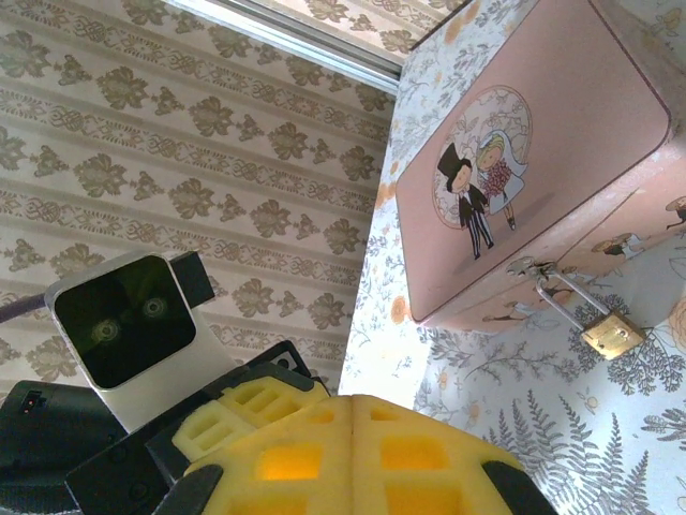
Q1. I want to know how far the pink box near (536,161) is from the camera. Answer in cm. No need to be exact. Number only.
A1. 28

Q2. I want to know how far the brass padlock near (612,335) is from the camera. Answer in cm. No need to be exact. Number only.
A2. 27

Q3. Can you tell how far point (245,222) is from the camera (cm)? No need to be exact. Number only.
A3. 72

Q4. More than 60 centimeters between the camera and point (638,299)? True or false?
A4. False

